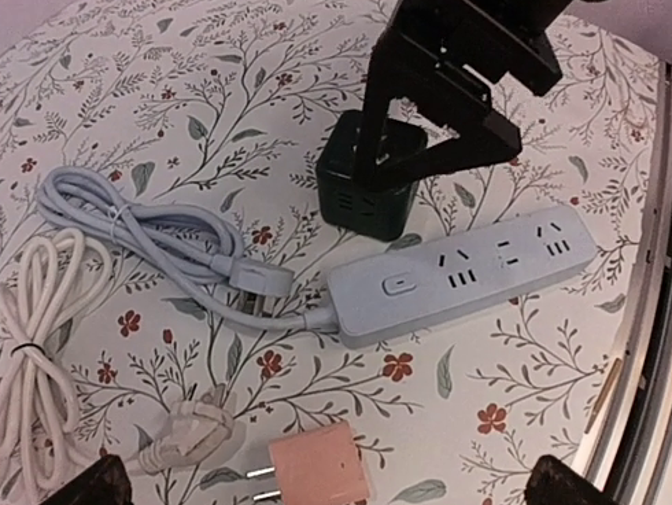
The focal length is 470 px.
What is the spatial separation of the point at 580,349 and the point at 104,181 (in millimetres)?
341

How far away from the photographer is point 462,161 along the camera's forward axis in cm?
18.2

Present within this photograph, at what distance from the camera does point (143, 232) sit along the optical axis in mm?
271

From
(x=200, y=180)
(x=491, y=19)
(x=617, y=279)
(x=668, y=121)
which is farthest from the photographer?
(x=668, y=121)

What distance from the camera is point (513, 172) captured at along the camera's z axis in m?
0.335

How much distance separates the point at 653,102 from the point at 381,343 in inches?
15.05

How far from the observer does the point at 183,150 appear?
0.349m

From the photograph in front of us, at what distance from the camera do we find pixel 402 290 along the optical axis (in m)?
0.254

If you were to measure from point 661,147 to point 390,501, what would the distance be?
1.254 ft

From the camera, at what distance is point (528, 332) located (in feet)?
0.887

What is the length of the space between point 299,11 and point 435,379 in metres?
0.393

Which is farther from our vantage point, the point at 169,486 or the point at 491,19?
the point at 169,486

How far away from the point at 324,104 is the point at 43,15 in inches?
17.03

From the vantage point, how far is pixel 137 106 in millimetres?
379

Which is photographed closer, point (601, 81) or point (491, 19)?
point (491, 19)

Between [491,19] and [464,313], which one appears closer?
[491,19]

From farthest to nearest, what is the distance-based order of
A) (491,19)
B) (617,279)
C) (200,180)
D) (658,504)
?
1. (200,180)
2. (617,279)
3. (658,504)
4. (491,19)

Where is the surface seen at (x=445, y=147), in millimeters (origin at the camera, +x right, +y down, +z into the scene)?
(45, -43, 185)

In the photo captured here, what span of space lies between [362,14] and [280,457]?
1.390 ft

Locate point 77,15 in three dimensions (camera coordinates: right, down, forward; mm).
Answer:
(-329, -302, 480)

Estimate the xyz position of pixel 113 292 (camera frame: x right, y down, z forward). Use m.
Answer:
(-0.149, 0.027, 0.287)

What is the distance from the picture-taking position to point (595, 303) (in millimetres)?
278

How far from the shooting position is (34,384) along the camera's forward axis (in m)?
0.241
